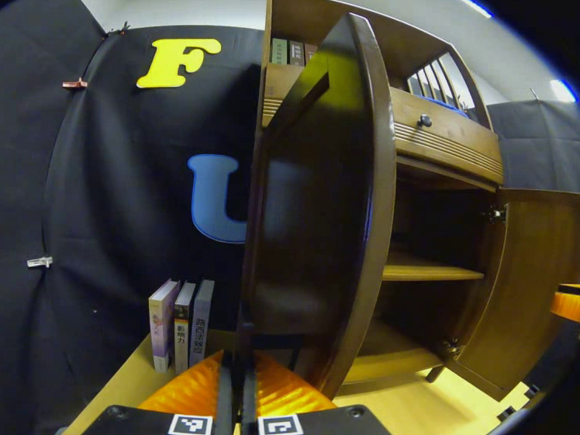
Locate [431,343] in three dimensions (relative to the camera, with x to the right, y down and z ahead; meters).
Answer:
(0.452, 0.400, 0.565)

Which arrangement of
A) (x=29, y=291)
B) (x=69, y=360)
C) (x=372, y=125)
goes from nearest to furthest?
1. (x=372, y=125)
2. (x=29, y=291)
3. (x=69, y=360)

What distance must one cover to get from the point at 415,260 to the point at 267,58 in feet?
1.968

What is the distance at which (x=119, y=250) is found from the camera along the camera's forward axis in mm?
685

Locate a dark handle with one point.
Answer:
(246, 343)

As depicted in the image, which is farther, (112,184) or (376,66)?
(112,184)

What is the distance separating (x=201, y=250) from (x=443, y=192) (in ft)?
2.644

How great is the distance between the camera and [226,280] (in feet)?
2.605

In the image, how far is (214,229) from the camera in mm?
772

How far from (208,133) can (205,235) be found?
0.387 meters

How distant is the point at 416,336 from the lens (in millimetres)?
644

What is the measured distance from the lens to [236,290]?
0.804 m

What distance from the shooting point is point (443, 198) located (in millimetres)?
664

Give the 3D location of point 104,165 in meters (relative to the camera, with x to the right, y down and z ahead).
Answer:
(-0.605, -0.216, 0.643)

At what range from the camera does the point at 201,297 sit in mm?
498

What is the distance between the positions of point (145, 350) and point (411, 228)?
0.978 m

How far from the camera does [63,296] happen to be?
0.563m
